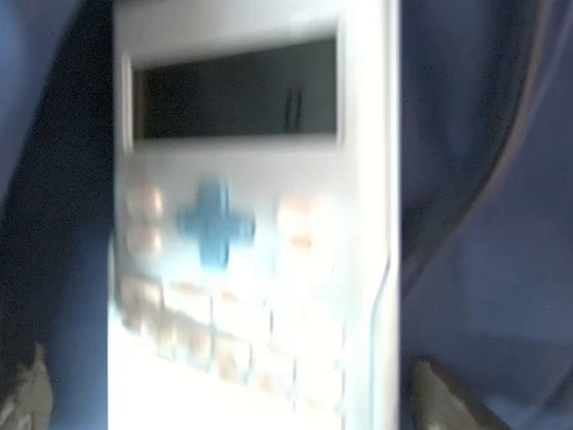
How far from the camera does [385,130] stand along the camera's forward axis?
79 millimetres

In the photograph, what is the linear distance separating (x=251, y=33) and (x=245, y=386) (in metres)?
0.077

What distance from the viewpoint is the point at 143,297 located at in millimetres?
106

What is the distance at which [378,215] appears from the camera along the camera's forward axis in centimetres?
8.1

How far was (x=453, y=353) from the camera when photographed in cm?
10.5

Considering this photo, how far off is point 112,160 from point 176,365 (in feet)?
0.192

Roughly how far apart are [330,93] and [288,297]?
0.043 meters

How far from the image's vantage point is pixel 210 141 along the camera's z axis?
3.61 inches

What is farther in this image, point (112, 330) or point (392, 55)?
point (112, 330)

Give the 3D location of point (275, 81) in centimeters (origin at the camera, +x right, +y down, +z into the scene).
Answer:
(-0.3, -2.8, 8.4)

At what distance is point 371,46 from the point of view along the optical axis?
0.076 meters

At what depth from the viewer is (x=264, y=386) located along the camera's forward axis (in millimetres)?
95

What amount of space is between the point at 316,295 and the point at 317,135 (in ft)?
0.105

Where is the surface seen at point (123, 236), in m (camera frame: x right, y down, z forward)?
(-0.047, 0.006, 0.106)

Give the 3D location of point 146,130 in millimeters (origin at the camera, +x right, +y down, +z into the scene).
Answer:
(-38, -22, 98)

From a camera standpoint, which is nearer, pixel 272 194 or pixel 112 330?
pixel 272 194

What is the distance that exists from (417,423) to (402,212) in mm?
47

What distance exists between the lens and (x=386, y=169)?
0.265ft

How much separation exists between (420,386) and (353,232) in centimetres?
4.2

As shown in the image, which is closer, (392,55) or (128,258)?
(392,55)

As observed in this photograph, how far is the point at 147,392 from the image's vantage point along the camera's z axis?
109mm
